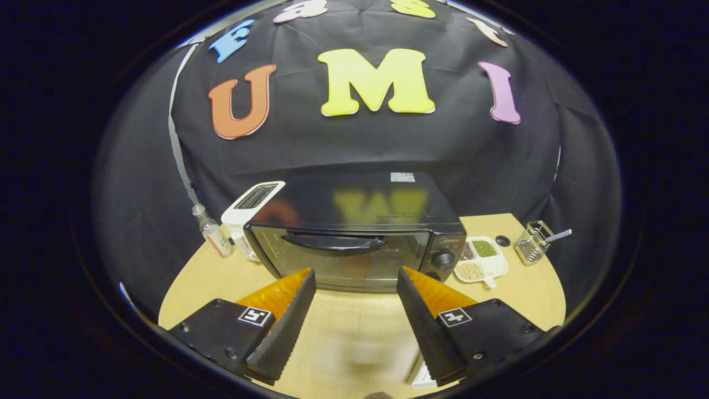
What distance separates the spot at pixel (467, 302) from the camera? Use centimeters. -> About 7.7 cm.
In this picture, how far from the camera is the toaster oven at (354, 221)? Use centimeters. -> Estimated at 23.6 cm.
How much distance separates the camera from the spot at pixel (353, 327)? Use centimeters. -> 24.5 cm from the camera.
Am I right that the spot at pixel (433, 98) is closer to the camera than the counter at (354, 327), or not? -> No.
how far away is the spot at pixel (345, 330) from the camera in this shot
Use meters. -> Roughly 0.238 m.
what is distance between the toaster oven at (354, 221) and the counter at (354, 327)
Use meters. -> Best guess: 0.231 m.
